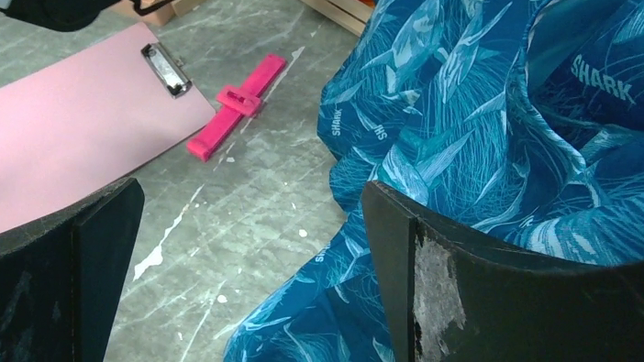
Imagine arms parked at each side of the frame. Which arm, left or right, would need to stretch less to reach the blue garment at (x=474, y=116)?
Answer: right
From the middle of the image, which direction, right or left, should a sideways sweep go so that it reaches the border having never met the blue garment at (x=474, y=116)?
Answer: left
